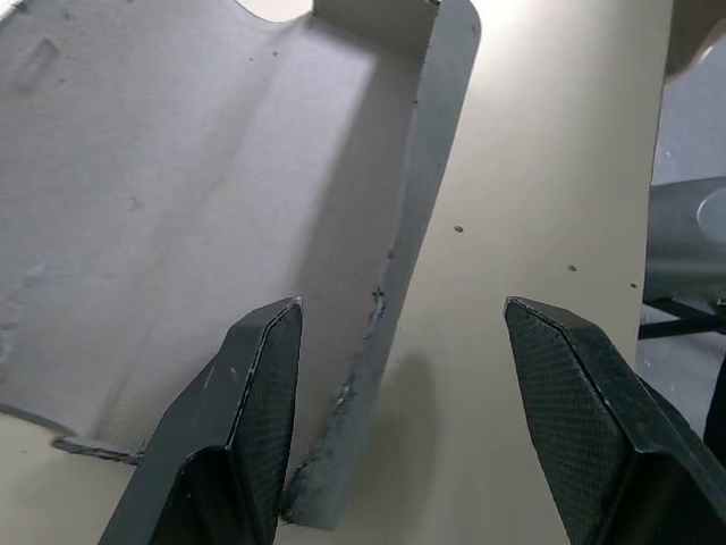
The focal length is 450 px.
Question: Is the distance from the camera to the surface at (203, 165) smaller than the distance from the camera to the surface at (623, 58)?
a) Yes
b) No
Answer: a)

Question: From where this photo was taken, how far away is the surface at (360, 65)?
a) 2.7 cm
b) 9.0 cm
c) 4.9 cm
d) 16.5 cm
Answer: d)

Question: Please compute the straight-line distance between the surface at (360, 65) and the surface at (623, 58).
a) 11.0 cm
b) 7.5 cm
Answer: a)

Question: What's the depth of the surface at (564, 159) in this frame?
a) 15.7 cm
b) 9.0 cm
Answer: a)

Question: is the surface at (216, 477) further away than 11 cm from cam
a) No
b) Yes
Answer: a)

